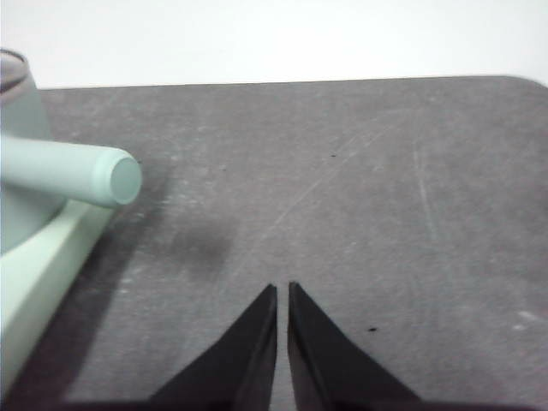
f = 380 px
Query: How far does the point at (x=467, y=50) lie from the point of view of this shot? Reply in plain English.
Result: The camera is separated from the point at (x=467, y=50) by 65.4 cm.
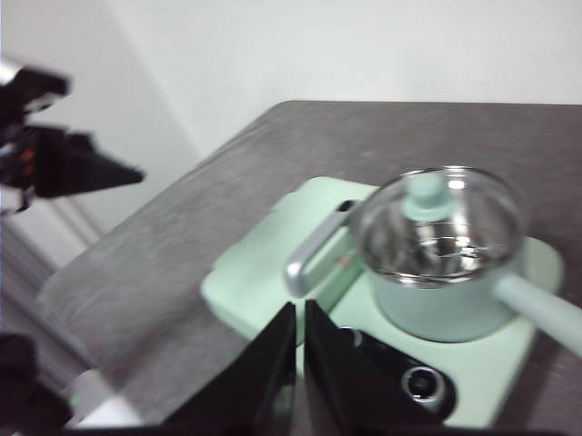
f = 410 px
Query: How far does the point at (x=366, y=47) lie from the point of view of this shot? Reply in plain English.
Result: The camera is separated from the point at (x=366, y=47) by 89.0 cm.
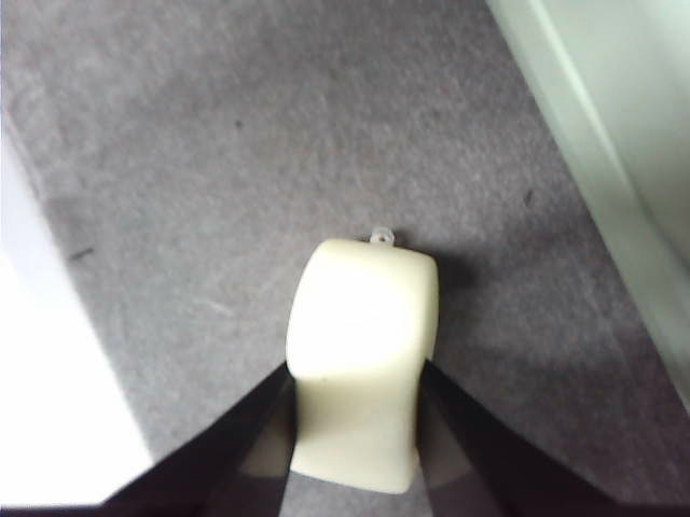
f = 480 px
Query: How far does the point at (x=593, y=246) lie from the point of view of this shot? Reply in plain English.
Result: The camera is separated from the point at (x=593, y=246) by 13.7 cm.
